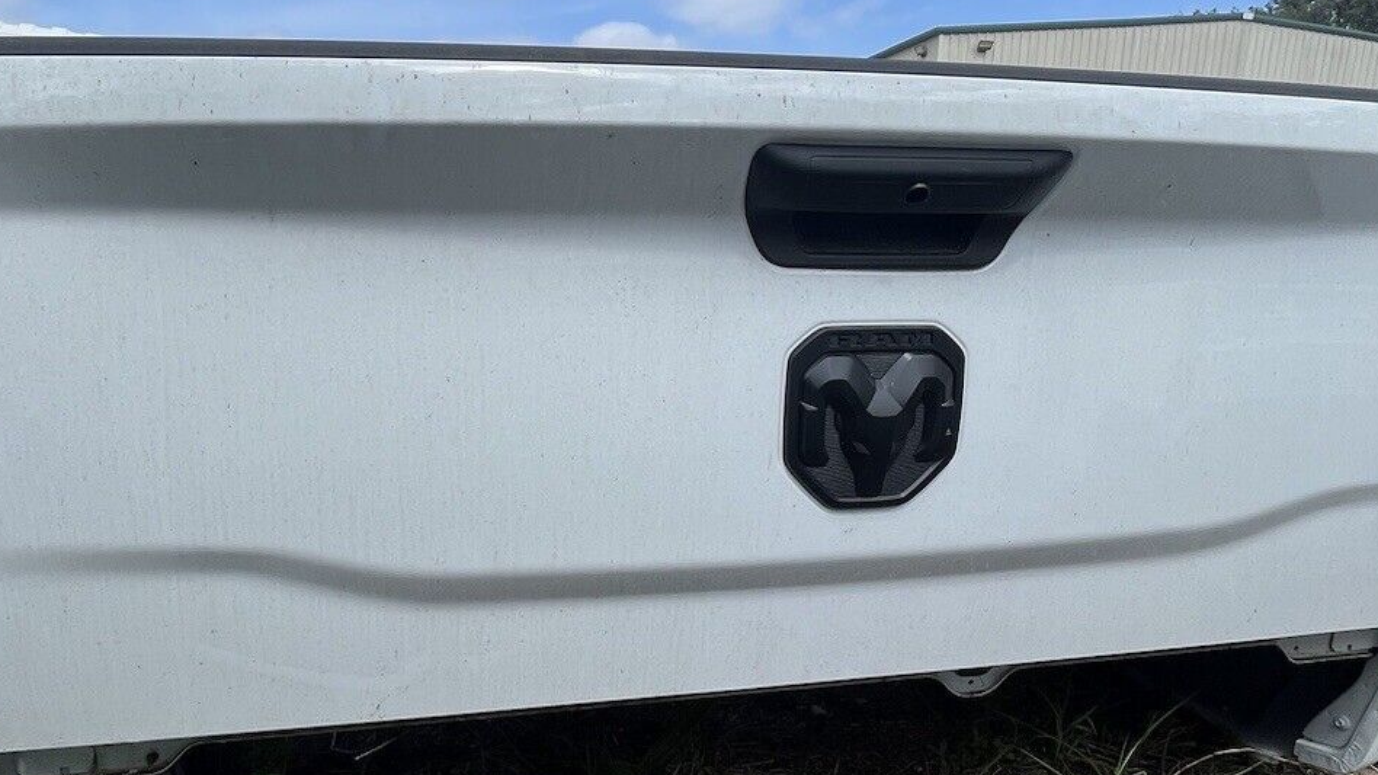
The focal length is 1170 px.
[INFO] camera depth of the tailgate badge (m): 1.2
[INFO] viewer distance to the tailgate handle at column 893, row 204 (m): 1.2
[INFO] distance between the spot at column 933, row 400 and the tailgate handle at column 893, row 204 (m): 0.2
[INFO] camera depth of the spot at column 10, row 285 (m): 1.1
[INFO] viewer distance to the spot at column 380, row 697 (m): 1.2
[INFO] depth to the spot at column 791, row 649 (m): 1.3
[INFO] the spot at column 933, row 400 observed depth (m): 1.3
